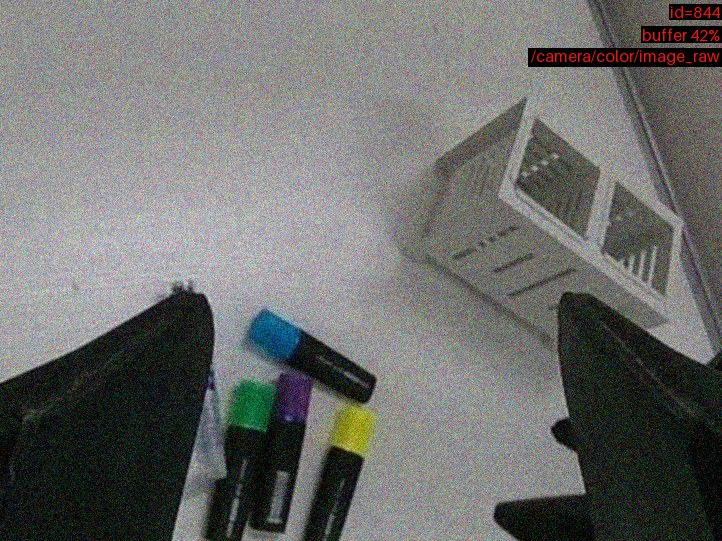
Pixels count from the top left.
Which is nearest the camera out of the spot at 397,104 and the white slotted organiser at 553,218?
the white slotted organiser at 553,218
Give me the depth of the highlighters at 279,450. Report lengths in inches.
20.8 in
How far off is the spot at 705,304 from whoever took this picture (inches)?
33.7 in
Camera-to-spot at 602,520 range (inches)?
4.6 in
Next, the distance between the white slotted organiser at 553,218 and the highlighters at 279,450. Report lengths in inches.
10.1 in
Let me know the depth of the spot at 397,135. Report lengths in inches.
26.7 in
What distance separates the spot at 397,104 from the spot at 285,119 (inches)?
4.7 in
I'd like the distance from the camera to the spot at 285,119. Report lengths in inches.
24.5 in
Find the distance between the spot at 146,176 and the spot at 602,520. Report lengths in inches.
19.1 in
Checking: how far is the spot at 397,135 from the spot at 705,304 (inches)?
17.1 in
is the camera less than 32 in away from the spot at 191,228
yes
